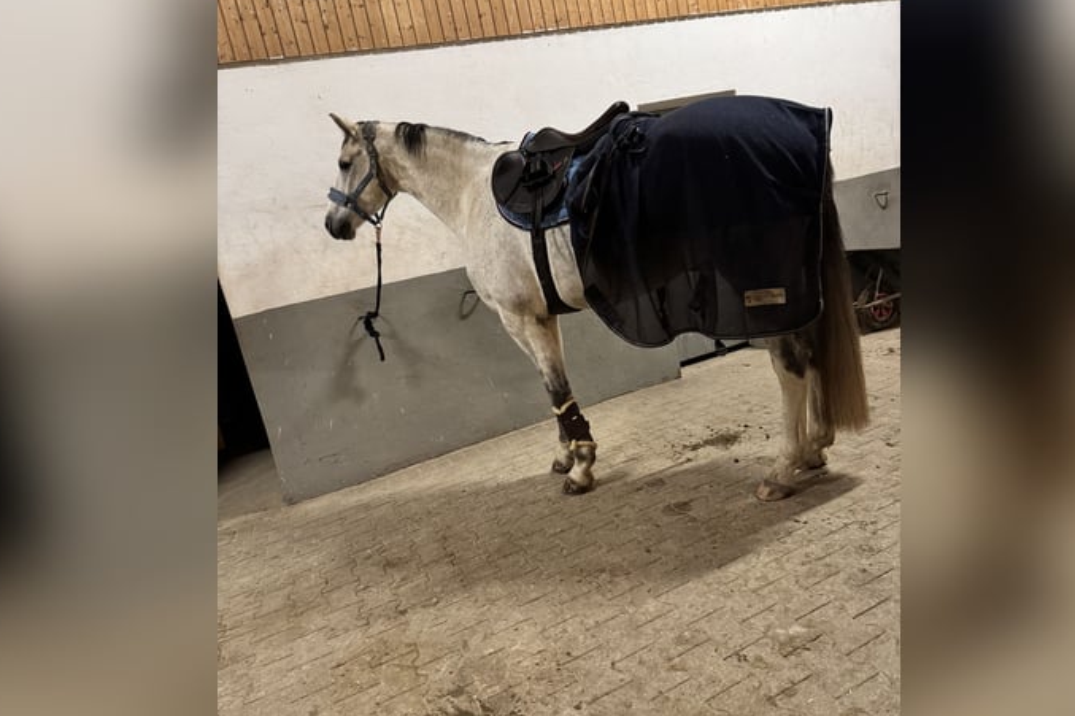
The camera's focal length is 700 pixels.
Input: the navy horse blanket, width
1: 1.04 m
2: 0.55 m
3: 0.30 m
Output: 1
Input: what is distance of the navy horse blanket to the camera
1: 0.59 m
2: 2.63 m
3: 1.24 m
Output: 2
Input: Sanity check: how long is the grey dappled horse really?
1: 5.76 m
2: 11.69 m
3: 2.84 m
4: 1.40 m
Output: 3
